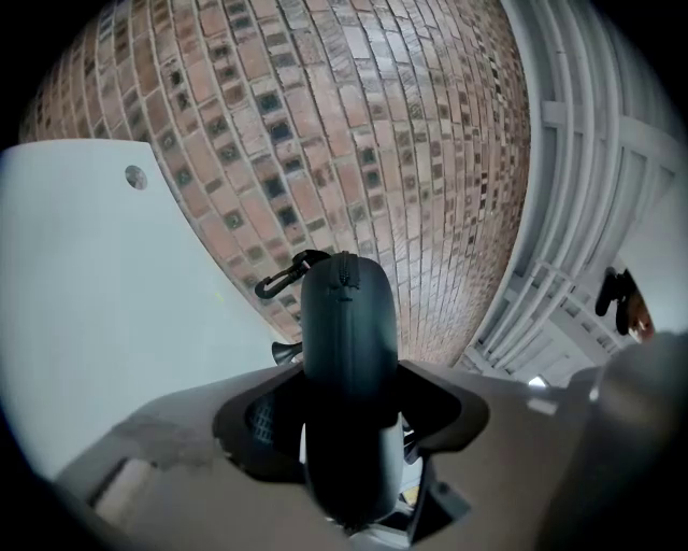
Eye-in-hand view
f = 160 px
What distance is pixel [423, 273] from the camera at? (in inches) 26.5 inches
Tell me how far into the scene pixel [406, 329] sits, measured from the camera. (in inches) 35.1 inches
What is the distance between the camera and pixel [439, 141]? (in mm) 377 millimeters
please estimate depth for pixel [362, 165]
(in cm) 36.4 centimeters
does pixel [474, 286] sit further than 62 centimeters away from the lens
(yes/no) yes
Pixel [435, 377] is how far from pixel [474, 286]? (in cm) 120.1 centimeters
